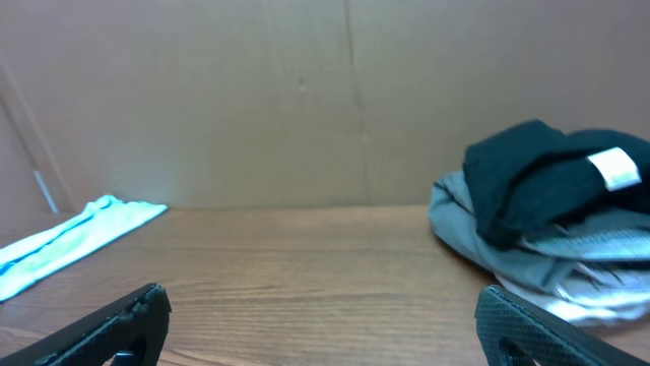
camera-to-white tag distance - 29 cm.
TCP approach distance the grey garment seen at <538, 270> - 18 cm.
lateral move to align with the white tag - Right 26 cm.
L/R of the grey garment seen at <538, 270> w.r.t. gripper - Right.
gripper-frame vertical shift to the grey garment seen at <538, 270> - Down 14 cm.
